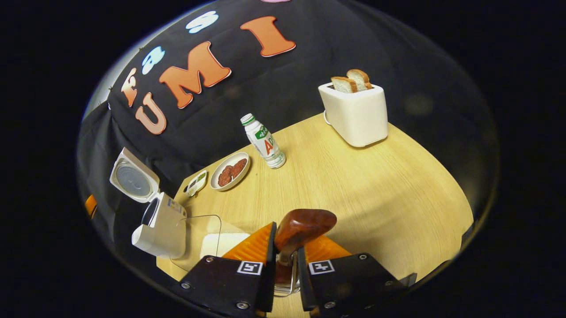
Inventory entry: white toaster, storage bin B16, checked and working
Guess how far the spot at [196, 183] is from the lens. -> 62.6 centimeters
Can you tell me whether the spot at [305, 223] or the toaster at [356, 112] is closer to the camera? -> the spot at [305, 223]
Now find how far the spot at [305, 223] is from the spot at [196, 183]. -> 72.4 centimeters
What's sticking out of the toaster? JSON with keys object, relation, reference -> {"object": "bread slices", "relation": "in", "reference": "toaster"}
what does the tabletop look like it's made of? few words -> Light wood or wood laminate
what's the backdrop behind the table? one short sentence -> It's a dark, black curtain-like cloth with colourful letters on it.
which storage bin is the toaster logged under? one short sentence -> The toaster is logged under bin B16.
